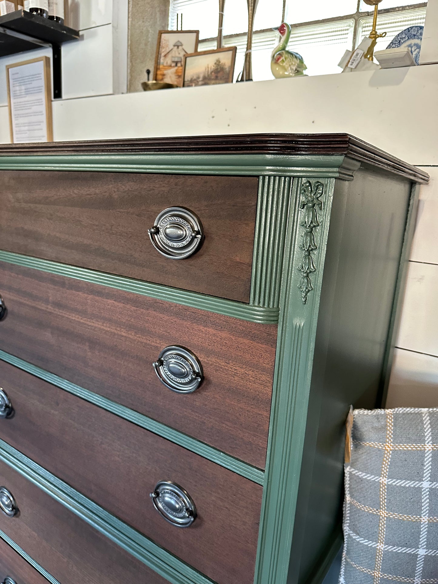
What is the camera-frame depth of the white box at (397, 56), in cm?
100.1
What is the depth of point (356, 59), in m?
1.097
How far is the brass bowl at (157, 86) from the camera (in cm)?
143.6
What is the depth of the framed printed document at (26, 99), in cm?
180.6
